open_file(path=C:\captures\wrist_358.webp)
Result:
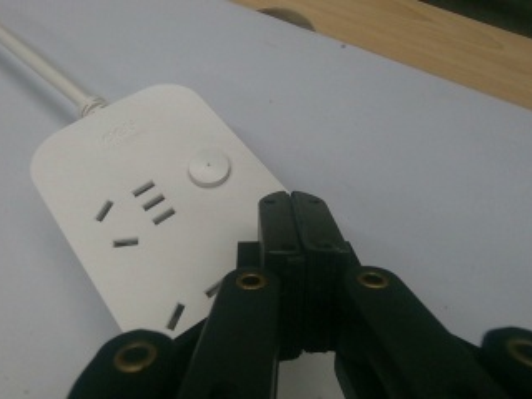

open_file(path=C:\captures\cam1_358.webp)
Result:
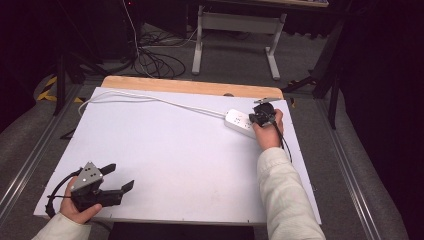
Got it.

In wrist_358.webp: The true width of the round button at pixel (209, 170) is 1.4 cm.
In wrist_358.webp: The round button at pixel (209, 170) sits 12.3 cm from the camera.
